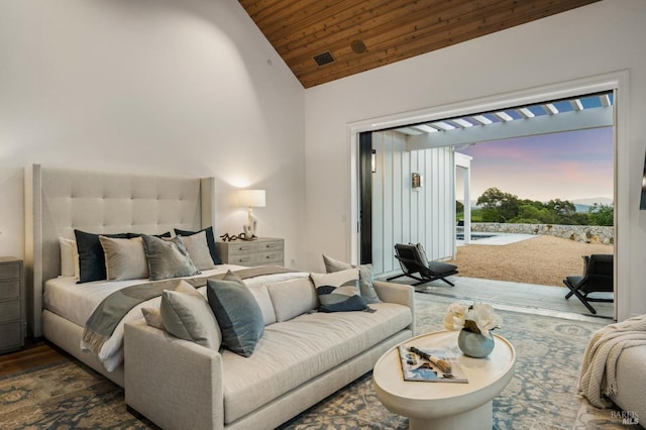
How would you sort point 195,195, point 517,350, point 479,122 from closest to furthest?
point 517,350 → point 195,195 → point 479,122

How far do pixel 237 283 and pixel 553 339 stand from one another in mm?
2920

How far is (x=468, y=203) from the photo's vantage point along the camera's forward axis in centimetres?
934

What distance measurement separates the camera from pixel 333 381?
2.30 meters

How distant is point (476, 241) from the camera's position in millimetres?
9234

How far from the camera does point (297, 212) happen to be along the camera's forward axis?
21.1ft

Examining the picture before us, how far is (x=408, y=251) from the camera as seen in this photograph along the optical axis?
19.4 feet

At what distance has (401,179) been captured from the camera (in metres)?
7.34

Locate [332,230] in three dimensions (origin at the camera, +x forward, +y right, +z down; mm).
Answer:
(6168, 155, 254)

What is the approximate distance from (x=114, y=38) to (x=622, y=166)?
214 inches

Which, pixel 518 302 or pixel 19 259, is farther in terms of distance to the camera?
pixel 518 302

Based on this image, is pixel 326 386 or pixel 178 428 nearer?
pixel 178 428

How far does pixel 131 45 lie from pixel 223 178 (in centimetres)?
189

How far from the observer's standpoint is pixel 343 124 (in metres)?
6.00

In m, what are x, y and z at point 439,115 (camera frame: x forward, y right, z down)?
(5.08, 1.56, -1.33)

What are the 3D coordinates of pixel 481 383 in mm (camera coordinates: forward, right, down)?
(1763, 736, 778)

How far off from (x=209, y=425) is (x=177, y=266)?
2.13 metres

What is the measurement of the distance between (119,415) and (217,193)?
340 centimetres

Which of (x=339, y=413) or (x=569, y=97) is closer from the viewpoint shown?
(x=339, y=413)

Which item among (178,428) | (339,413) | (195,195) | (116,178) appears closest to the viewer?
(178,428)

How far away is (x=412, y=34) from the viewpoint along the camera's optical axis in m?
4.89

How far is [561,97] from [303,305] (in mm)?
3666

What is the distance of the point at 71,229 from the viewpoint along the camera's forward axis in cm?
372
